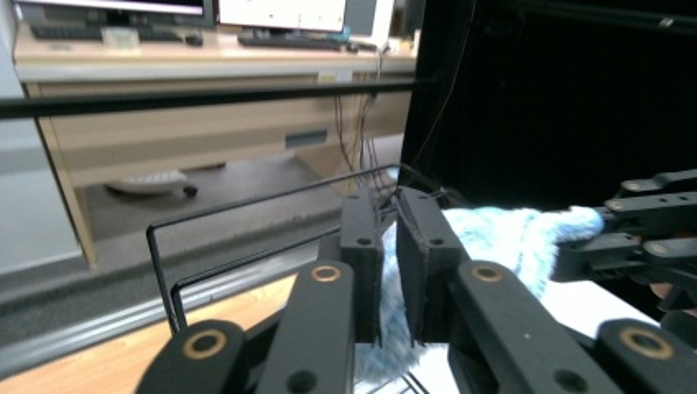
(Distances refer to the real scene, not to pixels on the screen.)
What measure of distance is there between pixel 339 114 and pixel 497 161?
73.6 centimetres

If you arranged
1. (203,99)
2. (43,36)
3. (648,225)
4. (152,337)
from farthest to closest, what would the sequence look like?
(43,36), (203,99), (152,337), (648,225)

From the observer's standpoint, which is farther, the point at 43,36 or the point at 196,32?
the point at 196,32

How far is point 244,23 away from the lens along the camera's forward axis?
1541 mm

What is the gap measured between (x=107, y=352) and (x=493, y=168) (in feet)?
5.01

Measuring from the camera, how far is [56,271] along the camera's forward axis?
1.23 meters

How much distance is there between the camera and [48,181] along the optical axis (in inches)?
43.06

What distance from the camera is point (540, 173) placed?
4.627ft

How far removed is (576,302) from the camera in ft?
1.85

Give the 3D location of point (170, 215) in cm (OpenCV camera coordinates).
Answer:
(-81.8, 8.5, 162.5)

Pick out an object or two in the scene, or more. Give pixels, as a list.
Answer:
- blue cloth (493, 247)

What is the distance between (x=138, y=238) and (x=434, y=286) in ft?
5.45

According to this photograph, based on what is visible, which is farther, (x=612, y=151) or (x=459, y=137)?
(x=459, y=137)

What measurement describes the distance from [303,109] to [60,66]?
827 millimetres

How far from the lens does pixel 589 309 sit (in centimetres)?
55.6

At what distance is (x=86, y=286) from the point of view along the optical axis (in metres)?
1.23

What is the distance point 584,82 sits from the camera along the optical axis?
1.21 m

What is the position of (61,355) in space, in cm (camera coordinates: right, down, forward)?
(-82.9, 45.7, 102.2)
